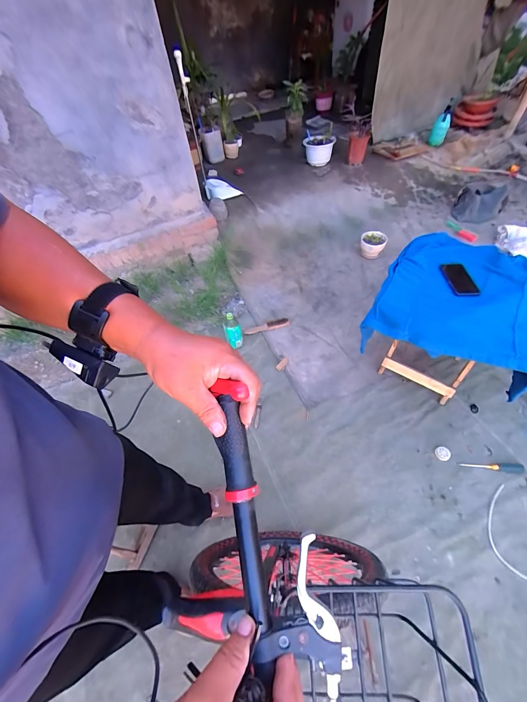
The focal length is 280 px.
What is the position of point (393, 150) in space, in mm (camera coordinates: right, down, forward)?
(952, -1466, 2060)

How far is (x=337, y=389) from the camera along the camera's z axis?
52.17 inches

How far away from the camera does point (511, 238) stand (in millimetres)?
1561

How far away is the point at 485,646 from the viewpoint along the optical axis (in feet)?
2.597

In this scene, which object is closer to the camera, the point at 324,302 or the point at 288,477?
the point at 288,477

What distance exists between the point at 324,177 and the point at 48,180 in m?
1.788

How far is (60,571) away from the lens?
243 mm

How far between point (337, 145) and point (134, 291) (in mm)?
2622

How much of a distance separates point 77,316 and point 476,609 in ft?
4.162

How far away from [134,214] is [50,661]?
195.4 cm

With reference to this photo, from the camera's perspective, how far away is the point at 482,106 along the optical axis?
180.9 centimetres

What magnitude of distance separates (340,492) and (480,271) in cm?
91.5

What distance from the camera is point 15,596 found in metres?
0.202

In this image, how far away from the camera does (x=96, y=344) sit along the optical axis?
311mm

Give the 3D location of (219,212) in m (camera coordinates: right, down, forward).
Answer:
(-0.336, -1.073, 2.174)

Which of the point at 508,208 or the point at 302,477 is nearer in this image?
the point at 302,477

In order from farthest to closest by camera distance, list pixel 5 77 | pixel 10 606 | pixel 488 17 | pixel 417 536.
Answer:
pixel 488 17 → pixel 5 77 → pixel 417 536 → pixel 10 606

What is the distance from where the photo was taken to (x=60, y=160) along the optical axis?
1439mm

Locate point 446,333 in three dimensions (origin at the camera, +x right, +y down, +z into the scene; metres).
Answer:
(0.550, -0.052, 0.846)

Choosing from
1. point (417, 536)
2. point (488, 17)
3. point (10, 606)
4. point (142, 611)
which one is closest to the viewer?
point (10, 606)

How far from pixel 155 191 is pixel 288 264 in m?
0.946

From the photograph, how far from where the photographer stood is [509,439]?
1.079 meters

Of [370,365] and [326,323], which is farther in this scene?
[326,323]
